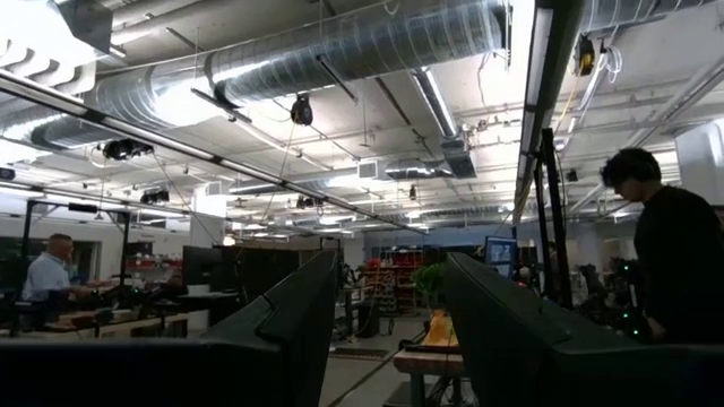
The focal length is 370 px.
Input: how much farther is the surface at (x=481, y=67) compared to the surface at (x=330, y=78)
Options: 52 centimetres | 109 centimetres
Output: 52 centimetres
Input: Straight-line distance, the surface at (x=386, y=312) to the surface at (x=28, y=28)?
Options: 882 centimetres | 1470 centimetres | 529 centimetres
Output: 529 centimetres
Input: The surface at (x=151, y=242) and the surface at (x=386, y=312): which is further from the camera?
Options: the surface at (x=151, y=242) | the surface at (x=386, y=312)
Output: the surface at (x=386, y=312)
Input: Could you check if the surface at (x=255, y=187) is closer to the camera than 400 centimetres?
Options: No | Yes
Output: No
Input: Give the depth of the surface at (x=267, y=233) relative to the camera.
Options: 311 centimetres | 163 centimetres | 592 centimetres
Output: 592 centimetres
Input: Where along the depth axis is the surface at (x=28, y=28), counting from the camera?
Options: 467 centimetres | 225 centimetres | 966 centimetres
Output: 225 centimetres
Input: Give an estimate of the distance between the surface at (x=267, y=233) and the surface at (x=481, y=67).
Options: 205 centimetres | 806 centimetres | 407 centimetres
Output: 407 centimetres
